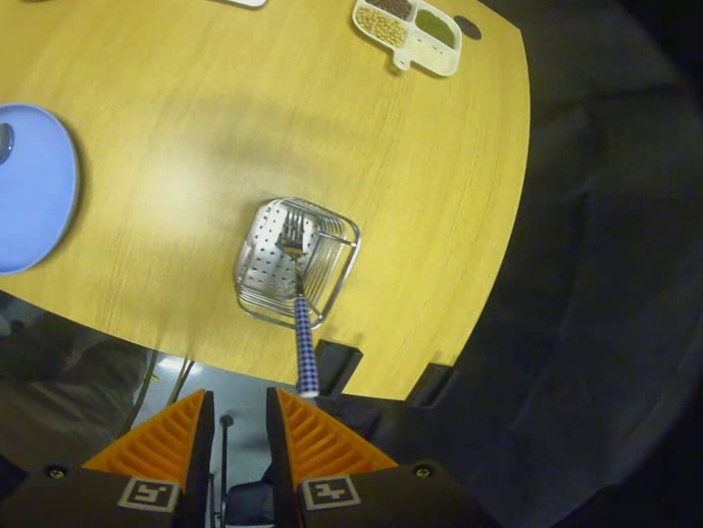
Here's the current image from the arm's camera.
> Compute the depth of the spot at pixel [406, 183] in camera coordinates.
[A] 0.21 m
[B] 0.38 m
B
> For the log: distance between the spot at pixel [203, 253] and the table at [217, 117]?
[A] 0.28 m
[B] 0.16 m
B
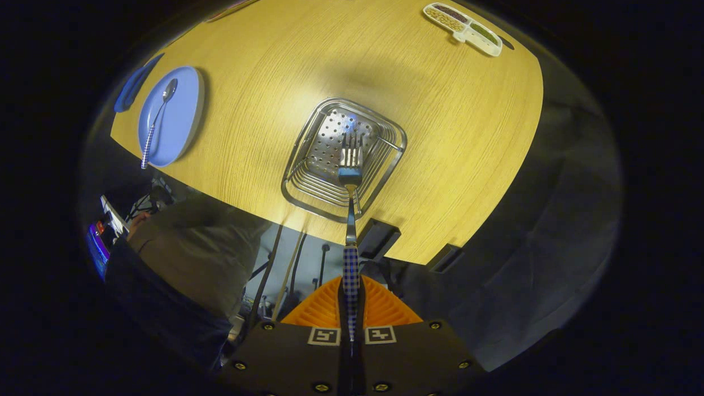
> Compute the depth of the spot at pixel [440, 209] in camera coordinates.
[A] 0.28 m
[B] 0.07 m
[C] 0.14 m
A
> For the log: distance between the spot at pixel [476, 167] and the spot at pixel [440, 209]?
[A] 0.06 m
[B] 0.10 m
B
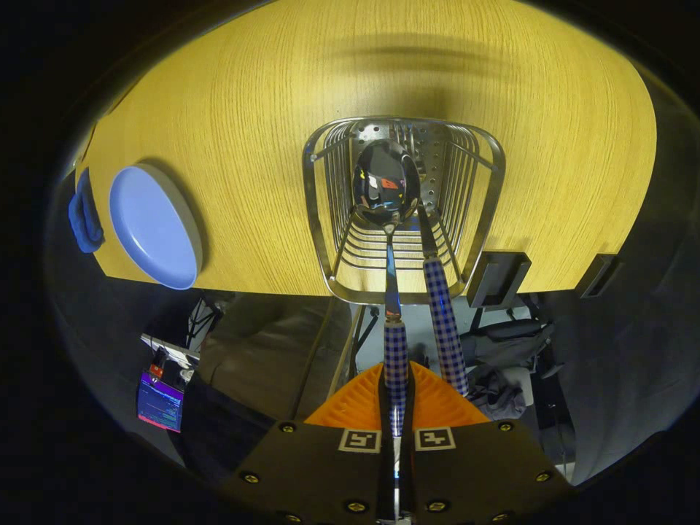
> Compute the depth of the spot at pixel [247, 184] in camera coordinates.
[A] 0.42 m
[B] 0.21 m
B
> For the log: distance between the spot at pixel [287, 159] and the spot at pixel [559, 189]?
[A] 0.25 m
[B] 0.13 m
A
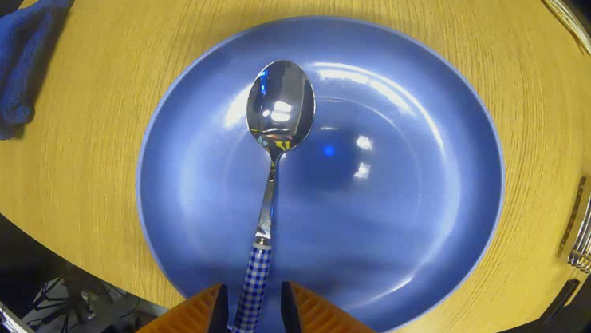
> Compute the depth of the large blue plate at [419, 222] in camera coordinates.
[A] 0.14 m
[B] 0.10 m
A
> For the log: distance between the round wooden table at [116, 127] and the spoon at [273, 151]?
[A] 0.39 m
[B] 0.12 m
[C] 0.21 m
B
